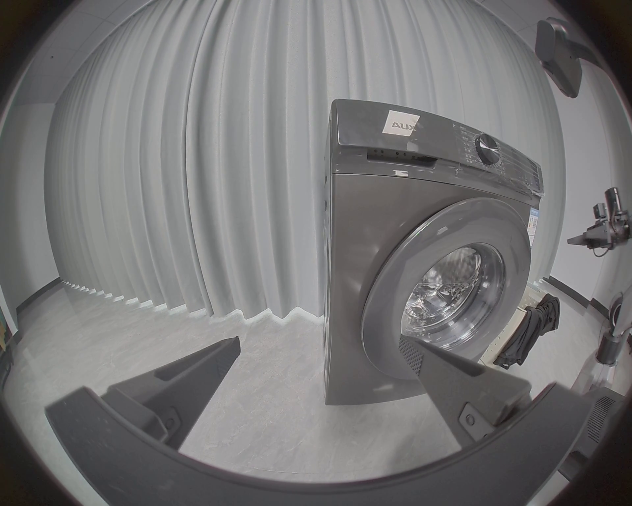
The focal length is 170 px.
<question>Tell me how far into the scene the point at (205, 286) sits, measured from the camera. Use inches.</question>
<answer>33 in</answer>
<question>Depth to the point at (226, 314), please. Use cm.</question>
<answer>95 cm</answer>
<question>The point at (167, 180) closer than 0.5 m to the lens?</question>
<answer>nope</answer>
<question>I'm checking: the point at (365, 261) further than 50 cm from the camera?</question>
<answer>nope</answer>
